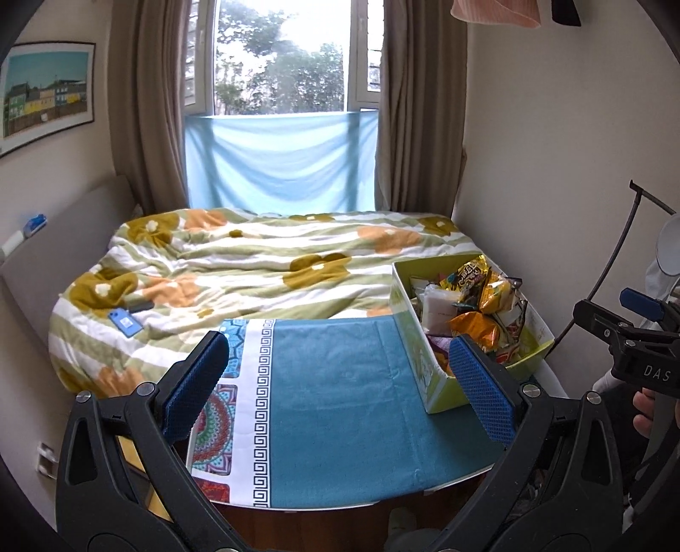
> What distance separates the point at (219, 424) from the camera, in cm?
34.2
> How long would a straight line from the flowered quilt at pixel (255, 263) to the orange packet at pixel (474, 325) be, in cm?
85.9
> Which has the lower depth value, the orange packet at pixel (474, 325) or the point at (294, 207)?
orange packet at pixel (474, 325)
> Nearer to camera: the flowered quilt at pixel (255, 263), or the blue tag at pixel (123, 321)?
blue tag
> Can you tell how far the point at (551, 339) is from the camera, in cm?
34.3
